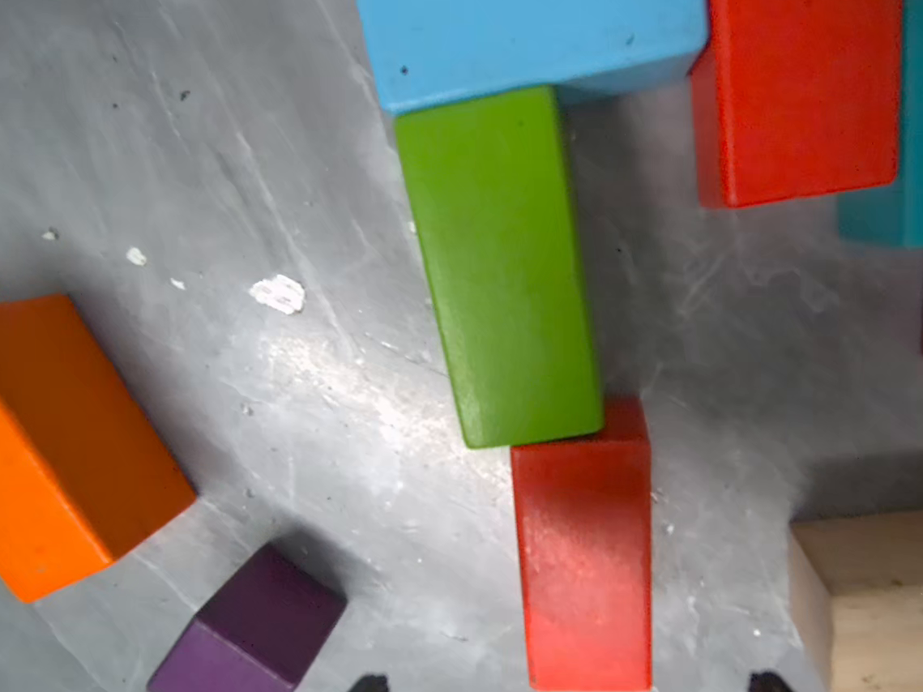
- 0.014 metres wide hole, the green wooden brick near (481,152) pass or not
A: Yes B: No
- B
